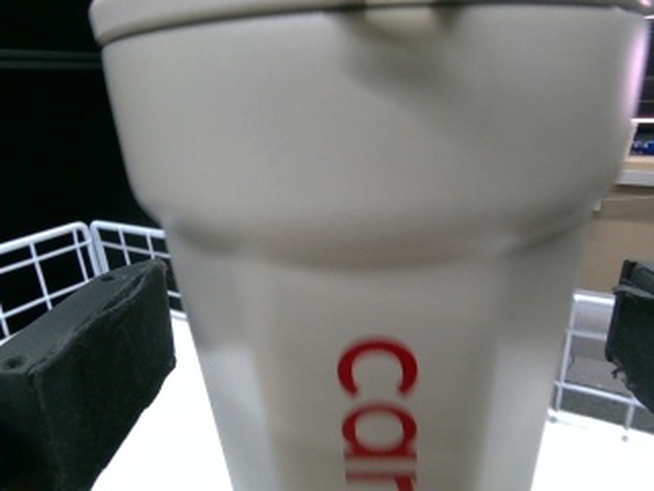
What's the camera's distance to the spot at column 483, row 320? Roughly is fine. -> 6 cm
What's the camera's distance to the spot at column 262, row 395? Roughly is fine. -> 7 cm
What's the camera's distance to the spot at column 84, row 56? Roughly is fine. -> 114 cm
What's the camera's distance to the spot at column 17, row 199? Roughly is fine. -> 105 cm
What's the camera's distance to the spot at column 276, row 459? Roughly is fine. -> 8 cm
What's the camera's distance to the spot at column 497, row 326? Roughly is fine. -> 6 cm
